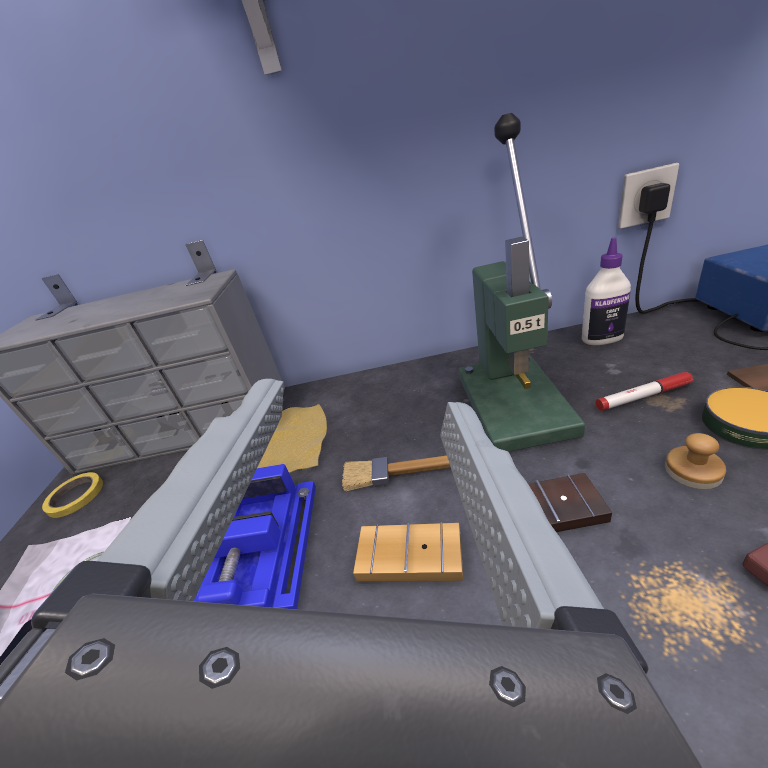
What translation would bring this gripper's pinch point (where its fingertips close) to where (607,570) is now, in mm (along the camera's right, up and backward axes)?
(218, -165, -199)

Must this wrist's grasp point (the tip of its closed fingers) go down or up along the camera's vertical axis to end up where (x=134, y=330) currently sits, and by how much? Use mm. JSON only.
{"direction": "up", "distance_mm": 85}

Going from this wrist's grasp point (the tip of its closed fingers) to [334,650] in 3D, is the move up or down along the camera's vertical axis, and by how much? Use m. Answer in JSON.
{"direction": "down", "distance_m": 0.025}

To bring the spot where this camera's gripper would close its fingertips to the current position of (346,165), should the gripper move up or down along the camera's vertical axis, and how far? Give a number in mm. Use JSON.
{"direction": "up", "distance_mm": 341}

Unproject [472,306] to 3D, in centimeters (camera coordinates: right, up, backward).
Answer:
(16.5, 14.5, -73.0)

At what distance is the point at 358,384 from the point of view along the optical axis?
724mm

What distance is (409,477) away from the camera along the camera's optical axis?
20.14 inches

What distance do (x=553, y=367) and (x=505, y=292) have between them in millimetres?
237

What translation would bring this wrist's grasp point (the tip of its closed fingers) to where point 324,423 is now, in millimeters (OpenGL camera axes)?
(-89, -54, -473)

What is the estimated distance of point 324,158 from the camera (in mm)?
584

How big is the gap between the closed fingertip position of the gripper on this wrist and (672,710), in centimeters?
33.0

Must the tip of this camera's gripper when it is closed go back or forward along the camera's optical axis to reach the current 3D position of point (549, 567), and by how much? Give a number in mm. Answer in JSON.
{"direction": "back", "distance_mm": 83}

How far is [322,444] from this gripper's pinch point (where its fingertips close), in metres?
0.451

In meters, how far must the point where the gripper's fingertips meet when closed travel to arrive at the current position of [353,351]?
0.602

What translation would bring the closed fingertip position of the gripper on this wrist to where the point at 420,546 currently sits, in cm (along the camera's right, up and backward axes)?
(4.6, -15.9, -24.1)

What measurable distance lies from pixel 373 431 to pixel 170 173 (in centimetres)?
49.0

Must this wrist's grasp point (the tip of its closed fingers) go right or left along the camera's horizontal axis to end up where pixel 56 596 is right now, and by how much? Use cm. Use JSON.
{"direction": "left", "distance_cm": 4.3}

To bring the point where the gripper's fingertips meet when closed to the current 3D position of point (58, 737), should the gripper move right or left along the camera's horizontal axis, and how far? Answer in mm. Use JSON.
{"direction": "left", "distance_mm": 25}

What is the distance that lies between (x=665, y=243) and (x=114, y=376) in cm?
93.4

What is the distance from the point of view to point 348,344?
2.474 ft
